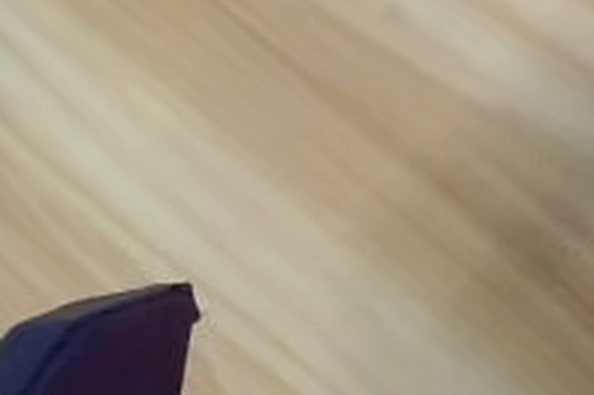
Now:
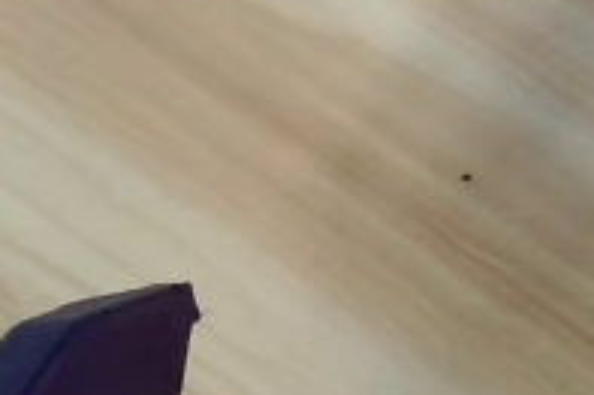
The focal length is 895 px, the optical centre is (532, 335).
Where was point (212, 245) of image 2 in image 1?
[359, 282]
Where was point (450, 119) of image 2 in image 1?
out of view
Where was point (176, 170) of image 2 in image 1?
[337, 213]
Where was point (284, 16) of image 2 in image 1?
[454, 89]
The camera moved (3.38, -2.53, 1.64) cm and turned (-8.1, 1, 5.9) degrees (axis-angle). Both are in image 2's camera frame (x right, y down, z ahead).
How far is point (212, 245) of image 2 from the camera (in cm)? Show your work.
Match in image 1: (359, 282)
Lens distortion: small
Without the rotation = (359, 282) rotated by (8.1, -1, -5.9) degrees = (328, 172)
Shift in x = 328 − 212 = 116 px
Pixels from centre = 328 − 532 = -204 px
Depth = (focal length × move right − pixels from centre × move ahead) ÷ shift = (895 × 3.38 − (-204) × 1.64) ÷ 116 = (3025.1 − (-334.56)) ÷ 116 = 3359.66 ÷ 116 = 29.0 cm
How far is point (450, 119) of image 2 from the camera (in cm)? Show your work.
Match in image 1: out of view, so can't triangulate
Depth by eye ≈ 27.4 cm
